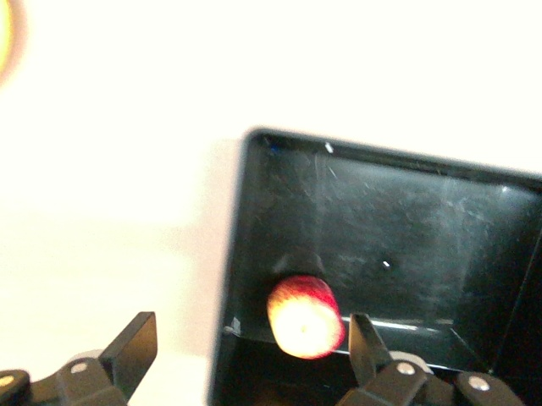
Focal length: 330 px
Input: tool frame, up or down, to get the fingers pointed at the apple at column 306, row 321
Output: It's down.
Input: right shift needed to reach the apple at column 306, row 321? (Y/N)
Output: Y
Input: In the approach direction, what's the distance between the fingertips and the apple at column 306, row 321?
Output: 123 mm or so.
